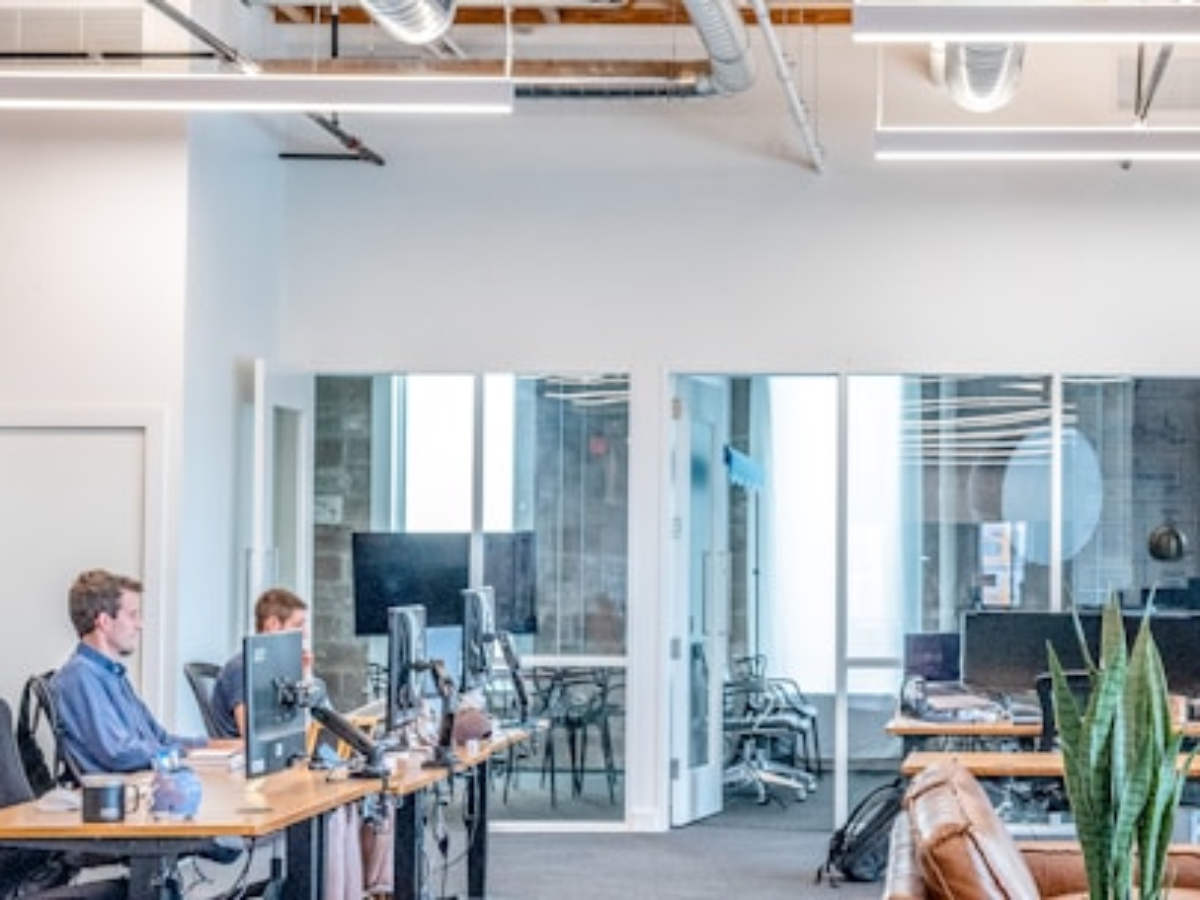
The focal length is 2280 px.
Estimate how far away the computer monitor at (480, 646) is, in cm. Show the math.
Opposite edges: (478, 586), (476, 691)
True span ≈ 36.7 cm
Apparent span = √((478 - 476)² + (691 - 586)²) = 105 px
Depth = focal length × true span / apparent span = 2280 × 36.7 / 105 = 796.9 cm
